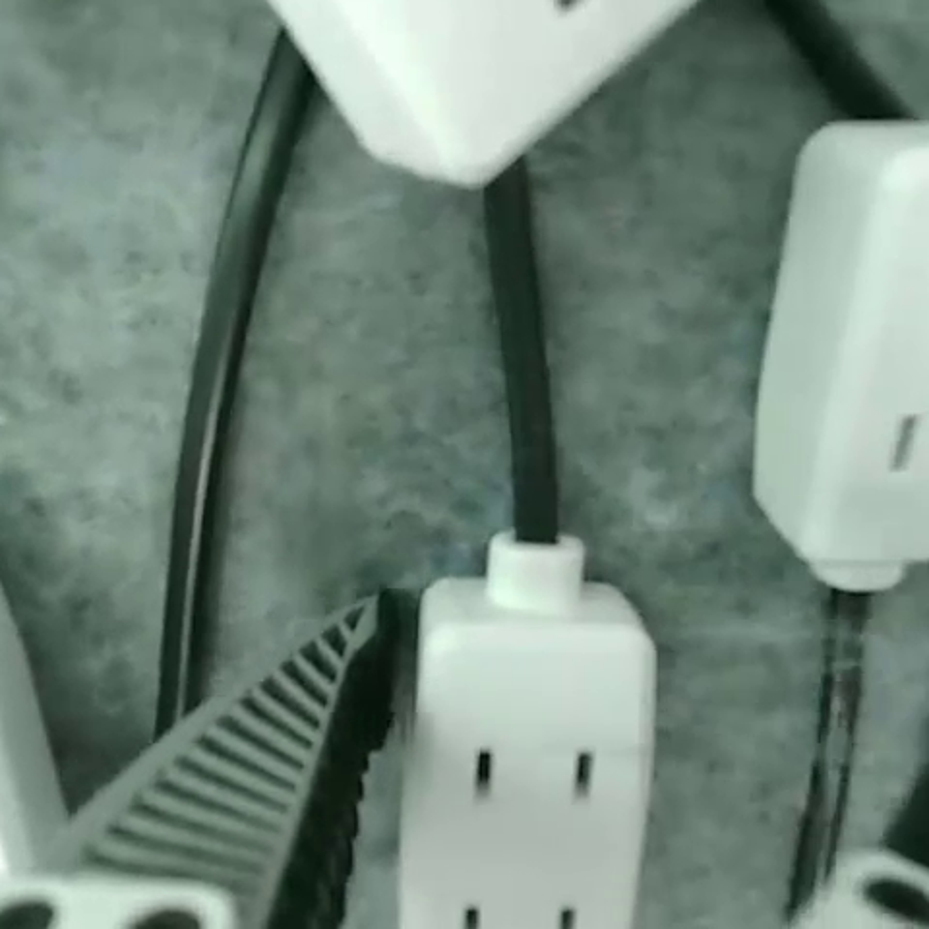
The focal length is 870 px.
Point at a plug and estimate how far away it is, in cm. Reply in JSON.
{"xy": [529, 753], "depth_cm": 10.2}
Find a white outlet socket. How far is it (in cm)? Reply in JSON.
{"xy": [448, 88], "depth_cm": 7.9}
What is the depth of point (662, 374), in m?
0.112
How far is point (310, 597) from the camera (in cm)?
11.5
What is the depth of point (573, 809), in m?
0.104
